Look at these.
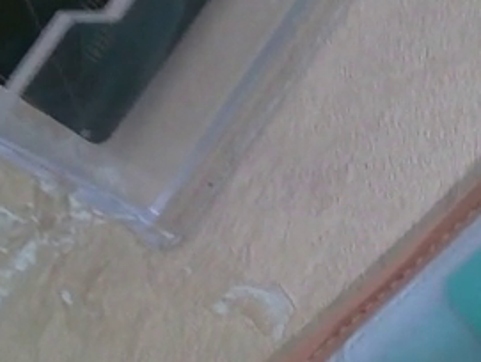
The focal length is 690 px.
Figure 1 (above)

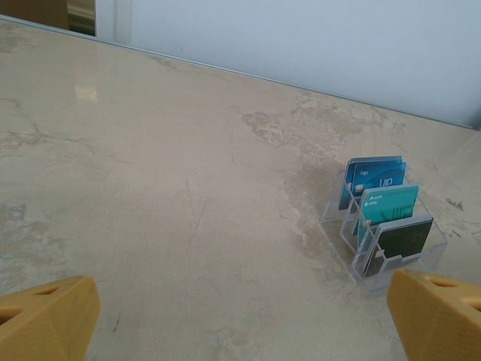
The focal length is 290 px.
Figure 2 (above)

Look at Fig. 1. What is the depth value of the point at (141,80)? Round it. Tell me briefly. Maybe 6 inches.
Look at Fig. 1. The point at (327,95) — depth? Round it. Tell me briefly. 5 inches or so.
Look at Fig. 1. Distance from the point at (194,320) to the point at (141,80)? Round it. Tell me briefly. Just about 2 inches.
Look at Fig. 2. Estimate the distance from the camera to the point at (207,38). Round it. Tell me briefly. Its depth is about 24 inches.
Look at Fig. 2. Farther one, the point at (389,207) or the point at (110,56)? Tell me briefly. My answer is the point at (110,56).
